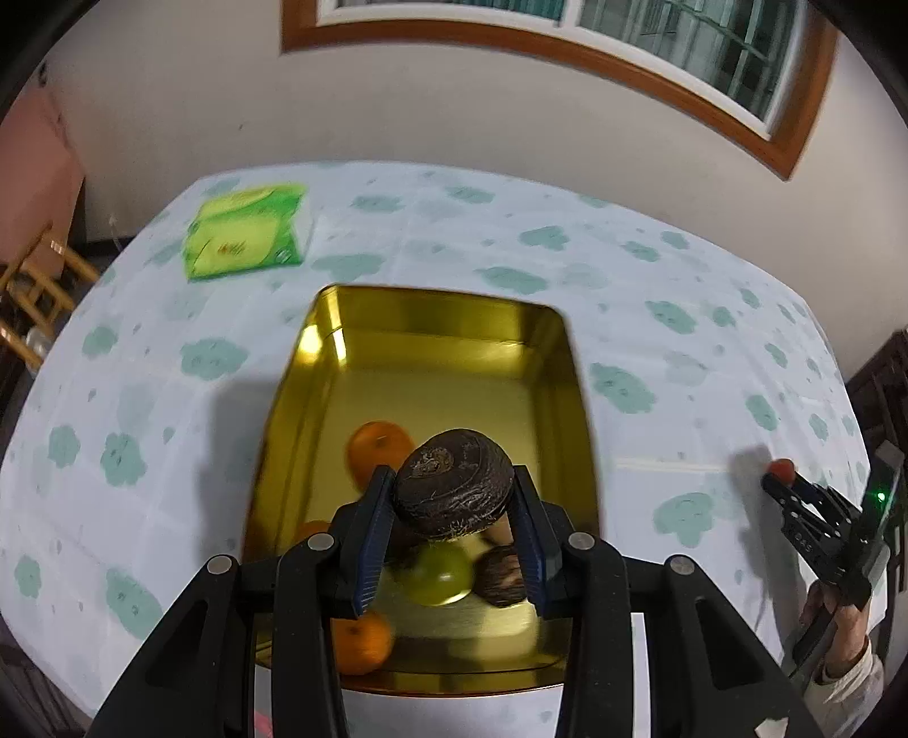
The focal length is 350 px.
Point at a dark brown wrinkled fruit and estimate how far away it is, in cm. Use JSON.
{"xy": [452, 487], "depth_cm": 9.6}
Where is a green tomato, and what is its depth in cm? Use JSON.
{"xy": [440, 577], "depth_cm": 15.2}
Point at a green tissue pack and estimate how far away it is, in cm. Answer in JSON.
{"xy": [244, 229], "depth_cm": 25.9}
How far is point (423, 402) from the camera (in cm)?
24.2
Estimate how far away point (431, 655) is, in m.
0.153
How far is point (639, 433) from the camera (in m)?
0.248
